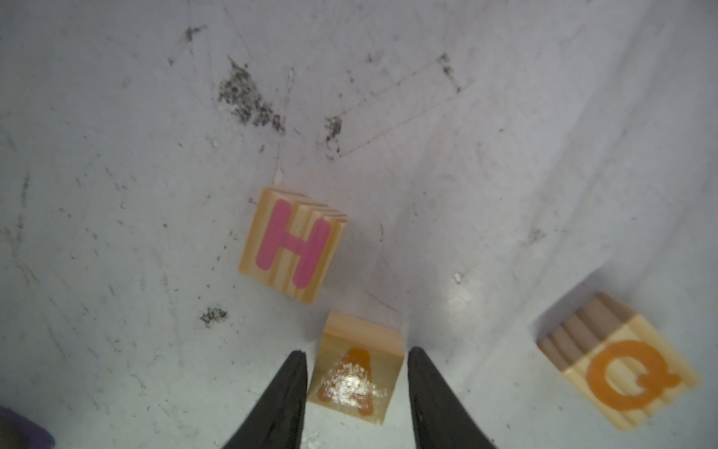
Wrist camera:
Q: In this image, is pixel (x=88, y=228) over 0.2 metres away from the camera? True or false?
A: False
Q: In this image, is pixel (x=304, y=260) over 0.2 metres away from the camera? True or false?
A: False
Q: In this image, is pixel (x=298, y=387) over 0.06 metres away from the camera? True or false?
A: True
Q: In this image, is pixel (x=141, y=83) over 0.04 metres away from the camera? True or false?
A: True
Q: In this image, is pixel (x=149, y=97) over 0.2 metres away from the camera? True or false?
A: False
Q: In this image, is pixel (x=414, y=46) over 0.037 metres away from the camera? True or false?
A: True
